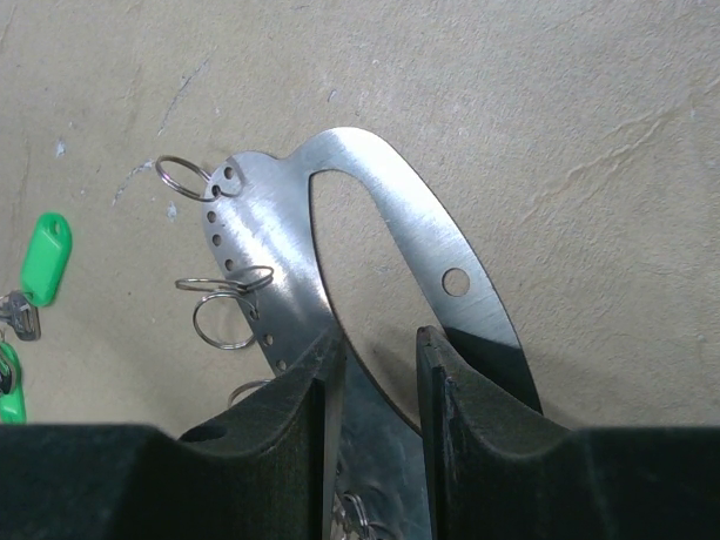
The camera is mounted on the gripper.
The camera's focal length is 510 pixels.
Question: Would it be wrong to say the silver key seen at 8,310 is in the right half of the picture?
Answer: Yes.

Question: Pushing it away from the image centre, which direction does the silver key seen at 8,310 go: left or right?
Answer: Left.

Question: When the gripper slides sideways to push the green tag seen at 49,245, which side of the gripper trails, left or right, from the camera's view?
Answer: Right.

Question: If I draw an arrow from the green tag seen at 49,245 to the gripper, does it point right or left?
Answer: Right.

